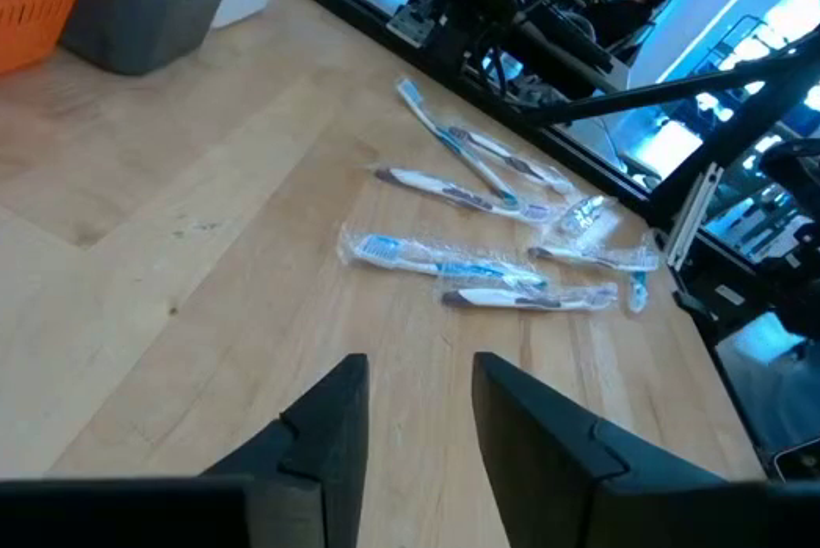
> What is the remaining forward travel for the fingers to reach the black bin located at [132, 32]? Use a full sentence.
The approach-axis offset between the TCP and the black bin located at [132, 32] is 23.6 centimetres.
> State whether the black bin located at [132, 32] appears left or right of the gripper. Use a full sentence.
Horizontally, the black bin located at [132, 32] is offset from the gripper to the left.
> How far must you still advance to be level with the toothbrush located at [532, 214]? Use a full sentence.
The axial distance from the jaws to the toothbrush located at [532, 214] is 38.2 centimetres.
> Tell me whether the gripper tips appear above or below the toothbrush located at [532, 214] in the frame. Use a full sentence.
The gripper tips appear below the toothbrush located at [532, 214] in the frame.
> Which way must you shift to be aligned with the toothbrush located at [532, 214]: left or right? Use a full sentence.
With respect to the fingers, the toothbrush located at [532, 214] is located on the right.
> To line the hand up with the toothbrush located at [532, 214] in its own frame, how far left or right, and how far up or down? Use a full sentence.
The sideways and vertical offset from the gripper's axis to the toothbrush located at [532, 214] is 14.3 centimetres to the right and 5.0 centimetres down.
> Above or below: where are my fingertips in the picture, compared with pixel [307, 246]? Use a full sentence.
In the picture, the fingertips are below pixel [307, 246].
